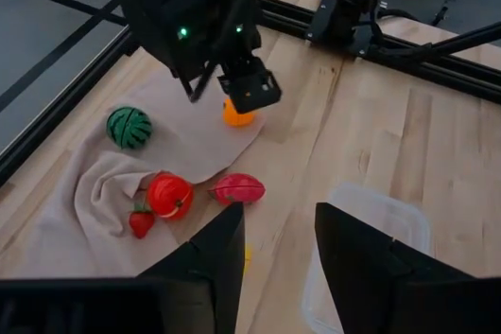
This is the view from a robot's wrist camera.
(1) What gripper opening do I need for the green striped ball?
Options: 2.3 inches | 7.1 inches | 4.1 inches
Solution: 2.3 inches
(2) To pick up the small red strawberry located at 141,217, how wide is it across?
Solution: 1.2 inches
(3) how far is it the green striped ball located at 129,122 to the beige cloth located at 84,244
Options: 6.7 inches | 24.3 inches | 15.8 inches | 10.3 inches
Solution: 6.7 inches
